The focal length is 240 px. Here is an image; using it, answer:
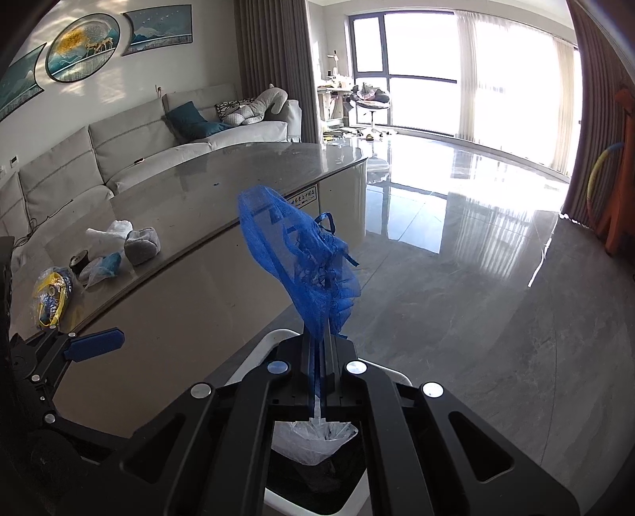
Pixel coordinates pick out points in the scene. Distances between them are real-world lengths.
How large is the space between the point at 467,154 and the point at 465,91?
3.246 ft

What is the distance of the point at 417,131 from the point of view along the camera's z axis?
301.9 centimetres

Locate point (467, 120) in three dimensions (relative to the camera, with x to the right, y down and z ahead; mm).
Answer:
(2065, -1926, 2452)

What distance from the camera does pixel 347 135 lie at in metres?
3.057

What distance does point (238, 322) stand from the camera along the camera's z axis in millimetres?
392

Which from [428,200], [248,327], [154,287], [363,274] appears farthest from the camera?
[428,200]

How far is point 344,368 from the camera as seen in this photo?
7.4cm

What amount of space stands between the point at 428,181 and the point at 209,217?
1632 mm

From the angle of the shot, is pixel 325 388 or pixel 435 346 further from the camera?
pixel 435 346

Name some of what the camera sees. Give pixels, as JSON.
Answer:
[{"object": "blue mesh bag", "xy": [301, 254]}]

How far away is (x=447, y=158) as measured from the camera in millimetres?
2086

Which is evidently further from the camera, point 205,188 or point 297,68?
point 297,68

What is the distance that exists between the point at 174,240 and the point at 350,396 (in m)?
0.310

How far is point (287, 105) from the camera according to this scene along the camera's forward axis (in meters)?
1.772

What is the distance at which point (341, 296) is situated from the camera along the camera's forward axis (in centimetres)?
11.3

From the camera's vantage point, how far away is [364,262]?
85.8 centimetres

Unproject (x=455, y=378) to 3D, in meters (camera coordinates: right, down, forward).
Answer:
(0.328, 0.277, 0.461)

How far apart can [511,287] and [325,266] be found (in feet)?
2.907
